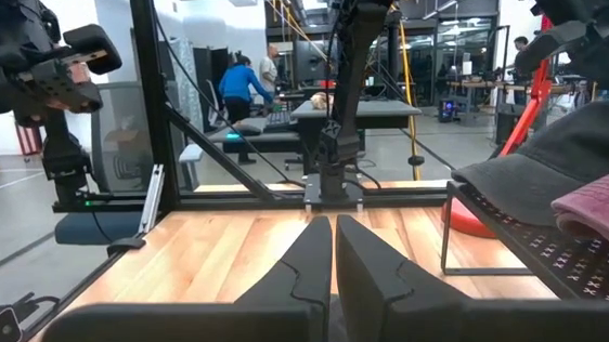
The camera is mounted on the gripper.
**What's the distance to the surface at (283, 245) from the camera position? Measure in inches.**
23.7 inches

**Find the depth of the surface at (246, 220). Measure in inches.**
28.0 inches

**Along the viewing direction, how far away is the surface at (47, 156)? Measure in inches.**
29.1 inches

**Say the depth of the surface at (194, 17). Measure in inches.**
184.9 inches

**Please identify which of the surface at (316, 180) and the surface at (29, 247) is nearest the camera.**
The surface at (316, 180)

**What distance is there between the surface at (283, 245) and the surface at (456, 268)? Measure in inches.**
10.8 inches

**What is the distance between the surface at (194, 17) and the surface at (29, 247), measured point to point? Measure in inches.**
137.3 inches

**Is the surface at (456, 268) more than 10 inches from where the picture was taken? (yes/no)**
Yes

